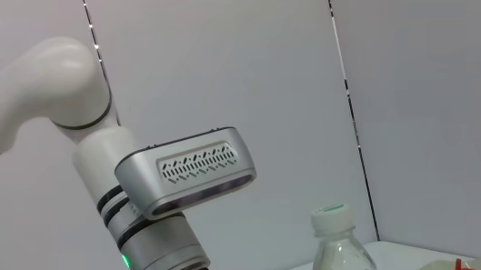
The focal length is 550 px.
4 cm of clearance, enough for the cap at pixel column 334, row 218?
yes
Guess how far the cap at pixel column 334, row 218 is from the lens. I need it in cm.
41.5 cm
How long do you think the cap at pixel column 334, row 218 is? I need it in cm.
3.1 cm
